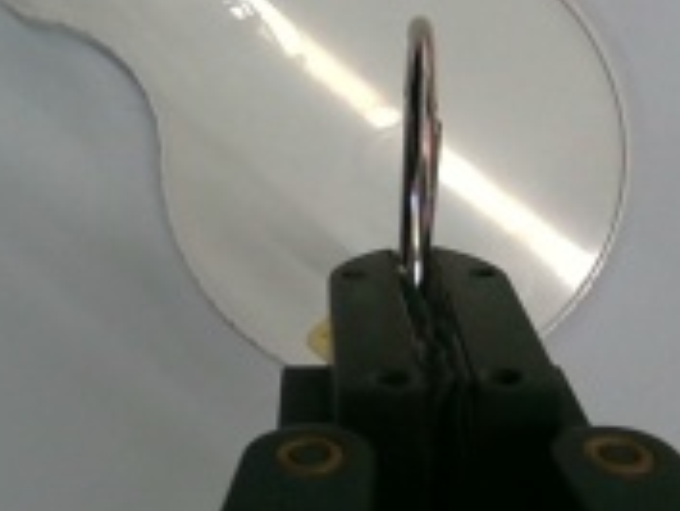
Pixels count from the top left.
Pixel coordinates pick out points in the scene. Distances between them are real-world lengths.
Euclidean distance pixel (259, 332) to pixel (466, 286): 198 millimetres
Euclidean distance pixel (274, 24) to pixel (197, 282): 100 millimetres
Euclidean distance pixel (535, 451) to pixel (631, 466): 11 millimetres
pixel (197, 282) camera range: 316 millimetres
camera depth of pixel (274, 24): 308 millimetres
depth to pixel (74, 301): 316 millimetres
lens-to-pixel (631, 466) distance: 71 millimetres
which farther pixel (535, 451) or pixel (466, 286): Pixel (466, 286)
